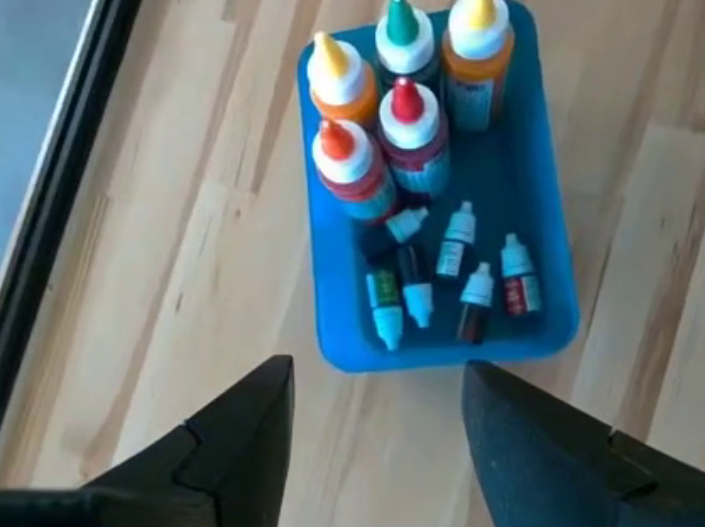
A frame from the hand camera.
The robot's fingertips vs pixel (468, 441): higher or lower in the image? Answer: The robot's fingertips are higher in the image.
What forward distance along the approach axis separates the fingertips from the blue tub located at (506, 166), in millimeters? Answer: That'd be 241 millimeters.
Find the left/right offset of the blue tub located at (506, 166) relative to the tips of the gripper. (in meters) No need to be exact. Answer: 0.09 meters to the right, roughly.
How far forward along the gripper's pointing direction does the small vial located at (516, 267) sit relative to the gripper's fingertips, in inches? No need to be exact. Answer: 8 inches more.
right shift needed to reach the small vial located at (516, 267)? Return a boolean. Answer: True
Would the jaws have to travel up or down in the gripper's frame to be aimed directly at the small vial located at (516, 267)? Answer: The gripper should go down.
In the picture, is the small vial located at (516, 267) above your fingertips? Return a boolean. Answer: True.
